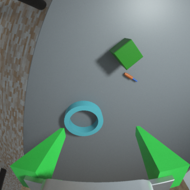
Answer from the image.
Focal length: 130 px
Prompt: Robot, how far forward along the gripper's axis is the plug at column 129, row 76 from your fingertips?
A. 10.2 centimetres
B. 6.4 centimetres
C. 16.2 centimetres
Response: C. 16.2 centimetres

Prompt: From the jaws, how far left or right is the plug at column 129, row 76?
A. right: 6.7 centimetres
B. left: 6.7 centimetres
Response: A. right: 6.7 centimetres

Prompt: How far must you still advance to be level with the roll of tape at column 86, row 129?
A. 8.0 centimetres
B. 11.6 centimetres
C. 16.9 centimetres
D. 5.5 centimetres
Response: C. 16.9 centimetres

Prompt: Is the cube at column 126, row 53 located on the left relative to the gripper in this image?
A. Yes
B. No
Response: B. No

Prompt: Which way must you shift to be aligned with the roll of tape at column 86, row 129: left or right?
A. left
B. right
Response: A. left

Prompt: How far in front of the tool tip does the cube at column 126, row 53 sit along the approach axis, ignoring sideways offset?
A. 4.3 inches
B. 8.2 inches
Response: A. 4.3 inches

